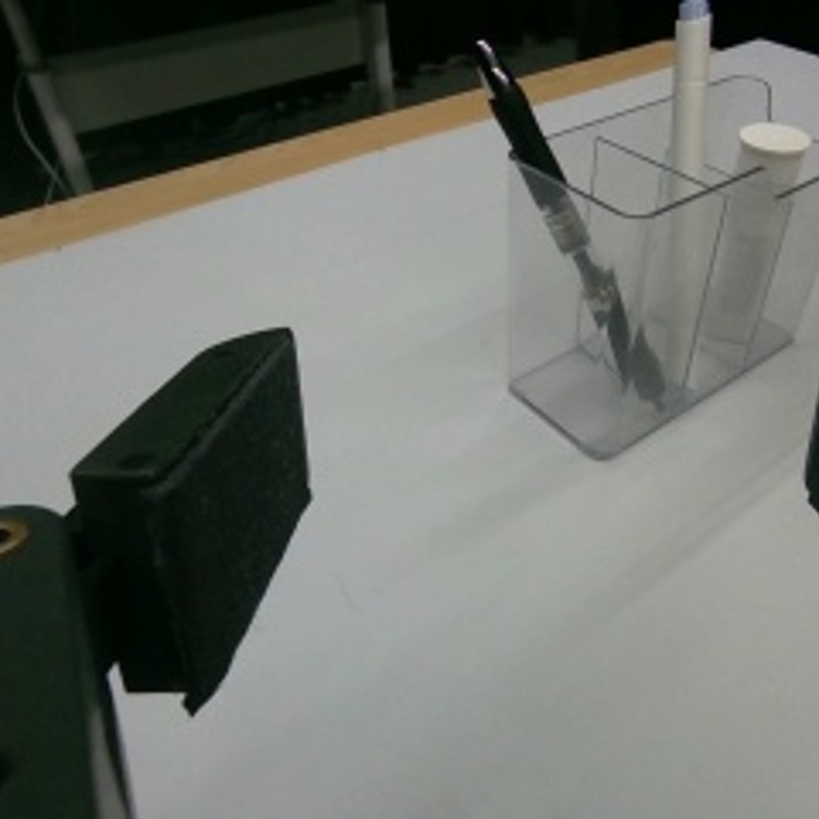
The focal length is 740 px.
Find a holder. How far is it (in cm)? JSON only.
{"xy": [708, 237], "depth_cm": 23.7}
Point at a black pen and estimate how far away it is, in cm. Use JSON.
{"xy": [510, 107], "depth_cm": 23.9}
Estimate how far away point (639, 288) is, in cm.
22.9
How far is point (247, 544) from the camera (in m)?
0.088
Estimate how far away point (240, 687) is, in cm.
21.4
